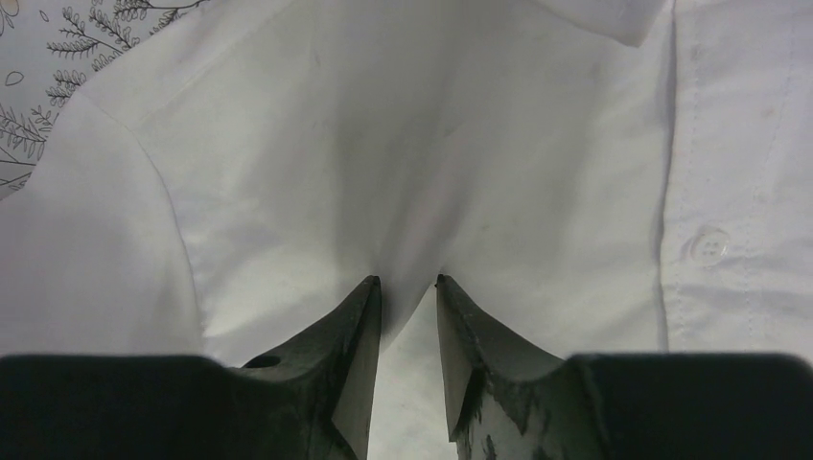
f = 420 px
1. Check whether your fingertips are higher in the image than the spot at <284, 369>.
Yes.
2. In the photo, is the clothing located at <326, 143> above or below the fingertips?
Above.
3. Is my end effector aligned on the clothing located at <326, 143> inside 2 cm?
No.
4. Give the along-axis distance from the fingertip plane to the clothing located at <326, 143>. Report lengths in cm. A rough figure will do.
4 cm.
